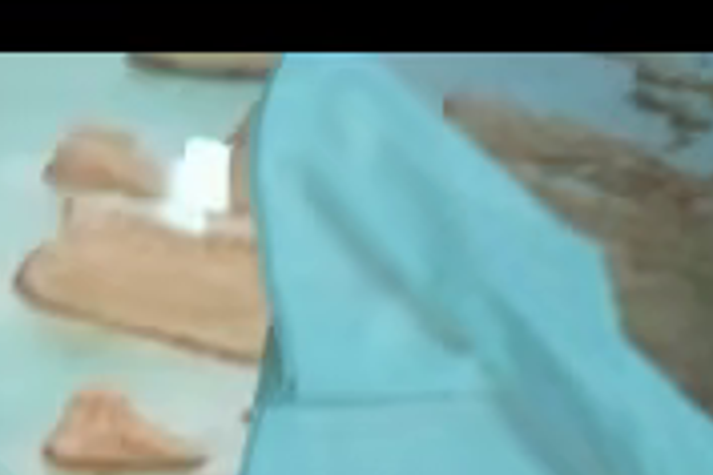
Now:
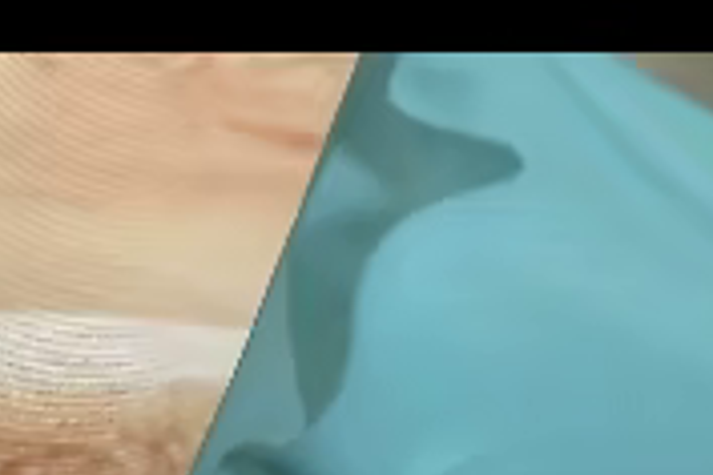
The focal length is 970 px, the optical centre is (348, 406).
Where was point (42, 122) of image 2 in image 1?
[4, 467]
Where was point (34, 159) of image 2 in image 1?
out of view
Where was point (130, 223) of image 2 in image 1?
out of view
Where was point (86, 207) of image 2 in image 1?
out of view
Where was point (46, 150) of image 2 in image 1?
out of view
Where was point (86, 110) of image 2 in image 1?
[29, 458]
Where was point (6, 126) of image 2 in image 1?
out of view
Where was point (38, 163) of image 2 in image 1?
out of view
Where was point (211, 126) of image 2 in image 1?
[100, 459]
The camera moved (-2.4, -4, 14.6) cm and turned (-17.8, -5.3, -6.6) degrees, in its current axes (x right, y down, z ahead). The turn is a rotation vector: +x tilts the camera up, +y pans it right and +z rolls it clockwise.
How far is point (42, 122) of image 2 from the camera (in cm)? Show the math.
In image 1: (4, 467)
Lens distortion: small
Corrected for the turn = (4, 467) rotated by (17.8, 5.3, 6.6) degrees = (105, 128)
Shift in x = 105 - 42 = 63 px
Pixels from centre = 105 - 348 = -243 px
Depth = (focal length × move right - pixels from centre × move ahead) / shift = (970 × (-2.4) - (-243) × 14.6) / 63 = (-2328 - (-3547.8)) / 63 = 1219.8 / 63 = 19.4 cm
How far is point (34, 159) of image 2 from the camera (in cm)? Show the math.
In image 1: out of view, so can't triangulate
Depth by eye ≈ 18.5 cm
